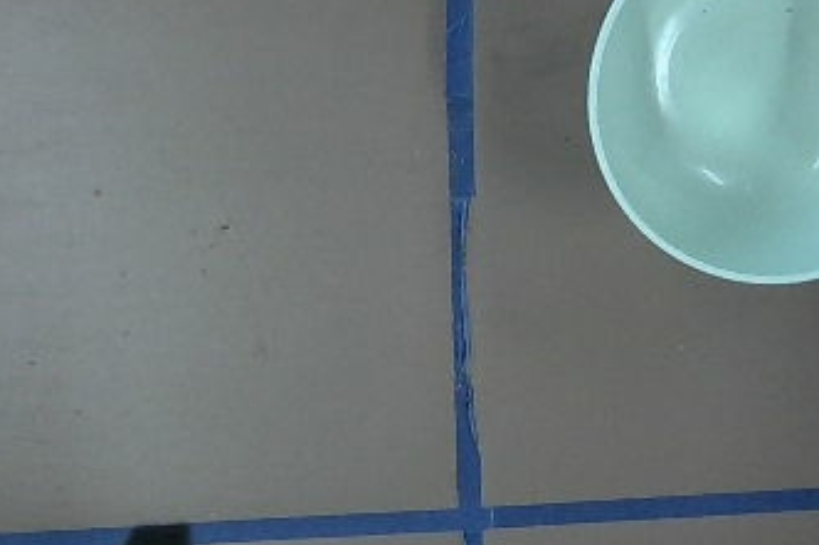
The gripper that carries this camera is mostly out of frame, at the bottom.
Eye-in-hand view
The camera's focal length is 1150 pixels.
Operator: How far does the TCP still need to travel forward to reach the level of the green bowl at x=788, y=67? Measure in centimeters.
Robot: roughly 29 centimetres
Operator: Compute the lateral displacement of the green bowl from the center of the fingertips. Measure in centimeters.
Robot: right 12 centimetres
